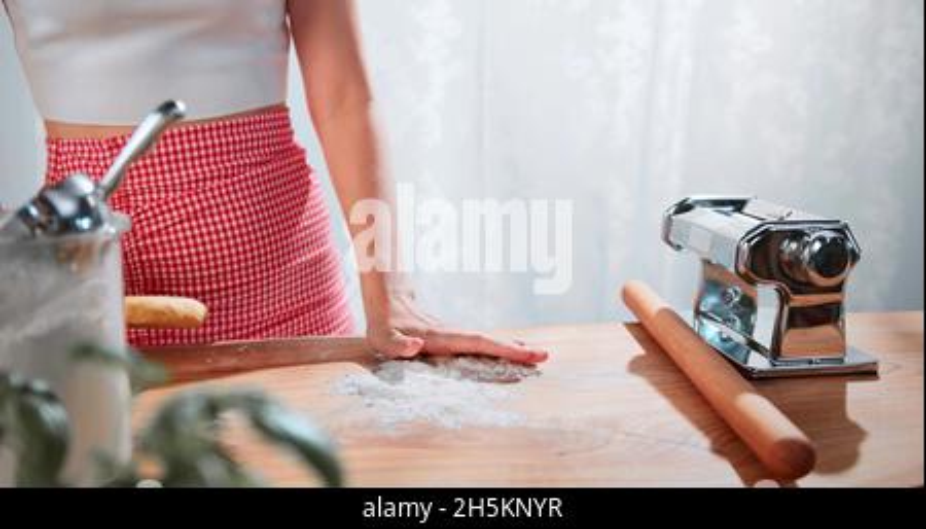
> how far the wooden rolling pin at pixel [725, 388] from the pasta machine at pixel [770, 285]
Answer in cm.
~16.7 cm
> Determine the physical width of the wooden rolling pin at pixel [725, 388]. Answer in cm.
~4.0 cm
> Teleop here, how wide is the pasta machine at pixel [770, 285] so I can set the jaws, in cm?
~19.2 cm
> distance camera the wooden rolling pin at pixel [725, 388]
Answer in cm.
~159.7 cm
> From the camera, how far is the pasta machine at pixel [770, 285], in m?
~1.711 m
